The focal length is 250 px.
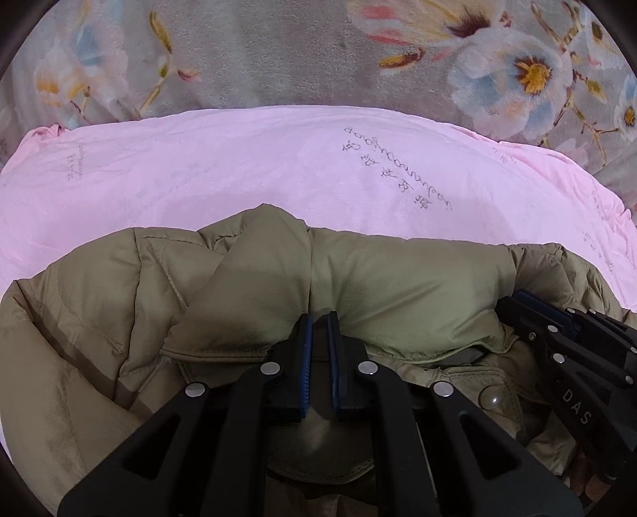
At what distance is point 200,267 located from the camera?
109mm

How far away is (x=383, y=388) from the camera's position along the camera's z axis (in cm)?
6.5

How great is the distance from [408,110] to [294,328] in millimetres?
302

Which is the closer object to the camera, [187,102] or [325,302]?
[325,302]

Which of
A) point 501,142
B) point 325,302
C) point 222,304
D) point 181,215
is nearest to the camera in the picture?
point 222,304

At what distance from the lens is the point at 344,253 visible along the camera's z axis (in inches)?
4.71

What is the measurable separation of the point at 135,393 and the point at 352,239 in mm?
135

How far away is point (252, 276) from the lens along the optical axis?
3.93 inches

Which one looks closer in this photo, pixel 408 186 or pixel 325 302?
pixel 325 302

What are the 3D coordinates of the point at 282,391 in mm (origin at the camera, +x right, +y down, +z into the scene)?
(-11, 42, 68)

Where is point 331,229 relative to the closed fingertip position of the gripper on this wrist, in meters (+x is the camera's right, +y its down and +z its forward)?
(0.007, -0.051, 0.006)

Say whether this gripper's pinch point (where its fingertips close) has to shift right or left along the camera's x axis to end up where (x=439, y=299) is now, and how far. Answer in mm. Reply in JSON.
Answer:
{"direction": "right", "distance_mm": 57}

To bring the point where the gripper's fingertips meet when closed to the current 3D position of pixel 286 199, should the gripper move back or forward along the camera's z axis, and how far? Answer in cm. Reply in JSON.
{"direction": "forward", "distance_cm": 2.9}

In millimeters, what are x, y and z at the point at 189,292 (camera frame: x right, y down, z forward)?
(-61, 16, 104)

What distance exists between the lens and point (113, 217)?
0.485 feet

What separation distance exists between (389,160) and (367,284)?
4.58 inches

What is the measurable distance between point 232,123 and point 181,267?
0.585ft

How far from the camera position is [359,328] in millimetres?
109

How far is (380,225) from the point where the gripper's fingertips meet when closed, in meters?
0.071

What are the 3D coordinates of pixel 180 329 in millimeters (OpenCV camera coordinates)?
(-57, 29, 87)

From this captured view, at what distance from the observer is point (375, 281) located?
11.1 centimetres

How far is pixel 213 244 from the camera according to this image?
124mm

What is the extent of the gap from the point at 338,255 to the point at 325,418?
0.245ft

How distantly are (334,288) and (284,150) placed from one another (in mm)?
125

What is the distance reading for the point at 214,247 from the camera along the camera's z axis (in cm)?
12.2

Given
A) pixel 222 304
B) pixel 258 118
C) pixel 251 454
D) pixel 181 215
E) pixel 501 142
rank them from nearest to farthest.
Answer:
pixel 251 454
pixel 222 304
pixel 181 215
pixel 258 118
pixel 501 142

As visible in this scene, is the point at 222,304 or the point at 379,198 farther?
the point at 379,198
